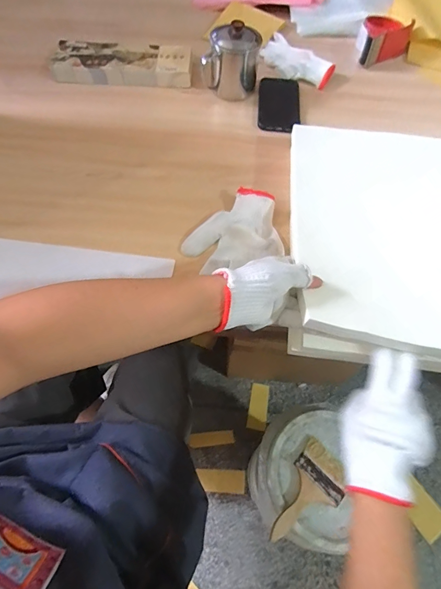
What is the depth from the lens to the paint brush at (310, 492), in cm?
65.9
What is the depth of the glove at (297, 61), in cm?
72.1
